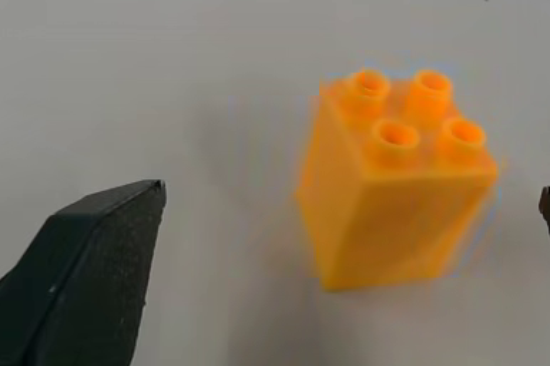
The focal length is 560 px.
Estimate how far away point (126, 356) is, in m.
0.08
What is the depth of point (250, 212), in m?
0.14
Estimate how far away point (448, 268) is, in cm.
13.4
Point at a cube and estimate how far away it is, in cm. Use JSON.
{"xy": [398, 180], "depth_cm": 11.0}
